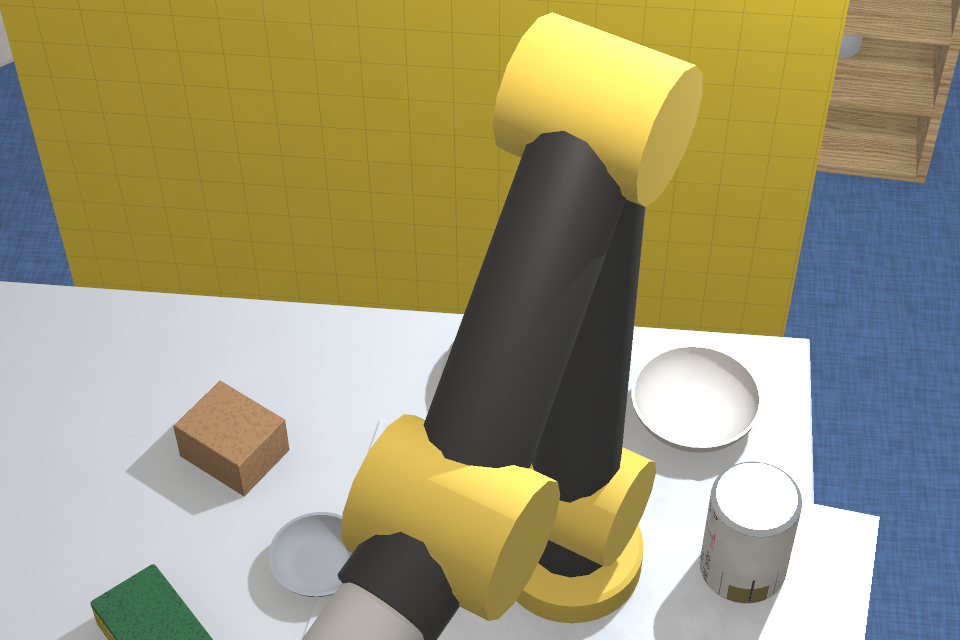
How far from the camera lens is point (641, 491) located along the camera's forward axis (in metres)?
1.445

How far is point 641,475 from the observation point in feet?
4.667

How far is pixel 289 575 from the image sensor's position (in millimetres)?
1530

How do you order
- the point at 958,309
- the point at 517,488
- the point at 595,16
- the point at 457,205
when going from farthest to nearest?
the point at 958,309, the point at 457,205, the point at 595,16, the point at 517,488

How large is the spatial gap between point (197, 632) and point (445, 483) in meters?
0.481

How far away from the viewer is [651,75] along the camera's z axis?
3.575 feet

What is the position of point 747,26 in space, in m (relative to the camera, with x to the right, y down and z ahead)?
(0.255, -0.279, 1.706)

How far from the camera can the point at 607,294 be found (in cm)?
122.2

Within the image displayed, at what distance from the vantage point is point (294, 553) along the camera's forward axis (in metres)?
1.546

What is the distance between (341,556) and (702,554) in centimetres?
30.9

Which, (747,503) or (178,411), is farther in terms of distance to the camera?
(178,411)

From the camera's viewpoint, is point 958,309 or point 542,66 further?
point 958,309

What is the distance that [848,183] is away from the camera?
2966 mm

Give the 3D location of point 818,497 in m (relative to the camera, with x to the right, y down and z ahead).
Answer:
(0.484, 0.254, 2.562)

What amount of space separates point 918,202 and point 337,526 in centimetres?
166.1

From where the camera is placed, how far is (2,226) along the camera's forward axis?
114.65 inches

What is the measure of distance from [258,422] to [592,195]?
581 mm
